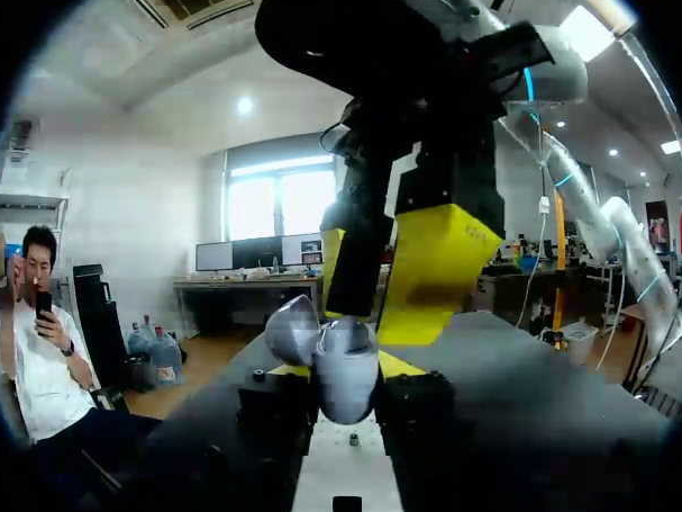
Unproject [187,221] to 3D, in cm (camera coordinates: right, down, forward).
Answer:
(-201.5, -46.9, 260.5)

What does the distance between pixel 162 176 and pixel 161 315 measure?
1619 mm

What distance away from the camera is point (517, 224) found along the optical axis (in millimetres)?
2432

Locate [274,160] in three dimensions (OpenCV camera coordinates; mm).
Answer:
(-903, -1302, 2951)

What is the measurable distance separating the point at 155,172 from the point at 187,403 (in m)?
2.841

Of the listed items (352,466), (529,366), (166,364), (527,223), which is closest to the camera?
(352,466)

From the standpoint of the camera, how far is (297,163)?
9.741 feet

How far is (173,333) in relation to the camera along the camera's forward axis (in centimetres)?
186.3

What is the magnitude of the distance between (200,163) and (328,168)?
188.1 cm

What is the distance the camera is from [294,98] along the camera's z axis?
208.0 centimetres

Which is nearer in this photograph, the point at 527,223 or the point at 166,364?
the point at 166,364

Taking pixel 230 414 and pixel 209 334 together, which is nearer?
pixel 230 414

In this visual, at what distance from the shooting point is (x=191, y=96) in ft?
5.370

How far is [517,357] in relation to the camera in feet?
1.055

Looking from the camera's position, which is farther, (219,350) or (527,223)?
(527,223)

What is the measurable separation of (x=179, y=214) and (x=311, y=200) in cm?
176.1

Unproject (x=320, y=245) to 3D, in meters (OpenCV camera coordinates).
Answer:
(-0.226, -0.113, 2.643)

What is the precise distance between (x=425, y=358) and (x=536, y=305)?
1471mm

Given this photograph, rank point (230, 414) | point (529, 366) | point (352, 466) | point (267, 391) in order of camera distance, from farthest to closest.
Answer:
point (529, 366)
point (230, 414)
point (352, 466)
point (267, 391)

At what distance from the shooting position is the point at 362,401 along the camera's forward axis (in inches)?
2.92

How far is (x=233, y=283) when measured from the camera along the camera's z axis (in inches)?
85.96

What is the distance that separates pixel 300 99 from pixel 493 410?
2.747 metres

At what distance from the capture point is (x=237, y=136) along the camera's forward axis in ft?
8.626
